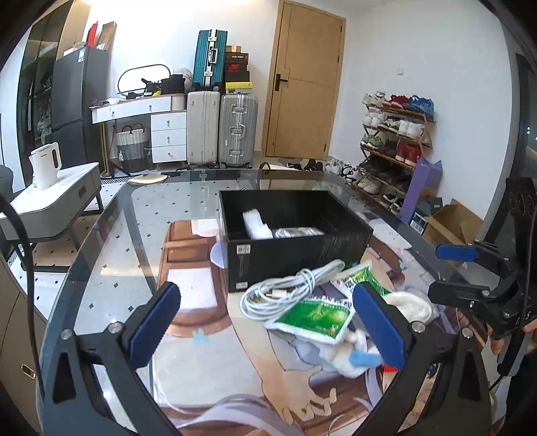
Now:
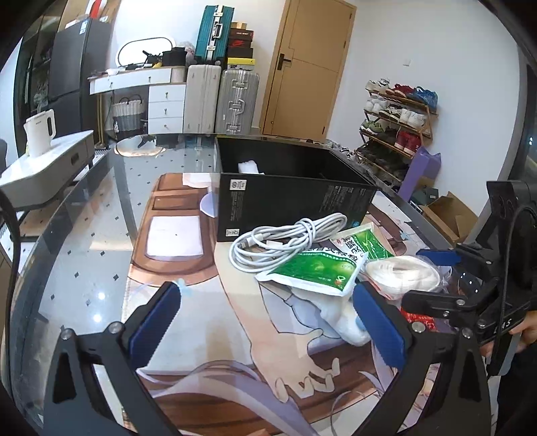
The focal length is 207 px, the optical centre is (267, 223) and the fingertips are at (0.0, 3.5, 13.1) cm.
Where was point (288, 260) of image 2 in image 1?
[291, 308]
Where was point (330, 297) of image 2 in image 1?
[326, 344]
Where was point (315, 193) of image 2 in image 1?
[314, 246]
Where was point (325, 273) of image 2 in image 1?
[321, 322]
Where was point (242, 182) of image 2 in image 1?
[247, 247]
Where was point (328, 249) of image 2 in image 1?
[326, 297]
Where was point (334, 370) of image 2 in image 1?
[331, 397]
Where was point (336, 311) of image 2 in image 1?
[332, 352]
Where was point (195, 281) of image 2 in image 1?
[212, 331]
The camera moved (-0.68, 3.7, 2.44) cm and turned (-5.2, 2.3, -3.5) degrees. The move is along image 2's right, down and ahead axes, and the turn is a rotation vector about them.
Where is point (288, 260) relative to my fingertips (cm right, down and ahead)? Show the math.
In image 1: (291, 308)
Lens distortion: too large to triangulate
Estimated depth ≈ 17.8 cm
Right of the camera = (x - centre x) × depth / focal length = (288 - 267) × 17.8 / 207 = 1.8 cm
Down from the camera = (y - centre y) × depth / focal length = (260 - 223) × 17.8 / 207 = 3.2 cm
From the fingertips = (right, down, depth) - fingertips = (1.8, 3.2, 17.8) - (0.0, 3.5, 13.1) = (1.8, -0.3, 4.7) cm
Would the fingertips close on that exact spot? no
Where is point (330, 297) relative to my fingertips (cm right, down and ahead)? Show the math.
In image 1: (326, 344)
Lens distortion: too large to triangulate
Estimated depth ≈ 14.1 cm
Right of the camera ≈ 4.7 cm
Down from the camera ≈ 5.6 cm
From the fingertips = (right, down, depth) - fingertips = (4.7, 5.6, 14.1) - (0.0, 3.5, 13.1) = (4.7, 2.1, 1.0) cm
Would the fingertips close on that exact spot? no
